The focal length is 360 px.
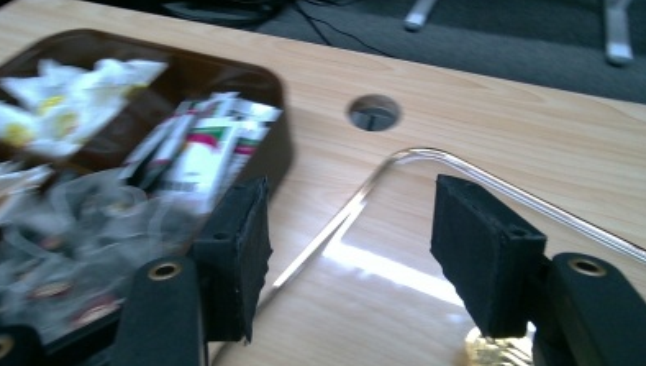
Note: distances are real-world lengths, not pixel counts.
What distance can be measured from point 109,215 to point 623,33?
1.888 m

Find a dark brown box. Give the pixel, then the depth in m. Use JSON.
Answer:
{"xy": [269, 86], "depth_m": 0.276}

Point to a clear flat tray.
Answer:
[359,202]

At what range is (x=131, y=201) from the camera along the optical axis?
0.216 m

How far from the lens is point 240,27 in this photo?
1629mm

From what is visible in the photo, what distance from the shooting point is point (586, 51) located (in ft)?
4.589

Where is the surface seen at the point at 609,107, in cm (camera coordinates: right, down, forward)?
(25.7, -6.8, 31.8)

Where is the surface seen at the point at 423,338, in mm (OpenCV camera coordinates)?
(60, 93, 214)

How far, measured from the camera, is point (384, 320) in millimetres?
221

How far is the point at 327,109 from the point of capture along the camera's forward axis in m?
0.335

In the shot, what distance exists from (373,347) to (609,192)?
212 millimetres

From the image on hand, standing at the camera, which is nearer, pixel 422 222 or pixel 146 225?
pixel 146 225

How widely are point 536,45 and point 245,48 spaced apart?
147.5 centimetres

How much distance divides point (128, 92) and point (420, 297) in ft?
0.886

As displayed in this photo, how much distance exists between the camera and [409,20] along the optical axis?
60.57 inches

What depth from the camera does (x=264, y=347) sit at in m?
0.216

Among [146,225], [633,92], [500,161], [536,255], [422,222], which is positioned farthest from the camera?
[633,92]

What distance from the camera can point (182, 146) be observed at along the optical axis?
0.257 metres

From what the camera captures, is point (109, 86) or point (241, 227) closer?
point (241, 227)
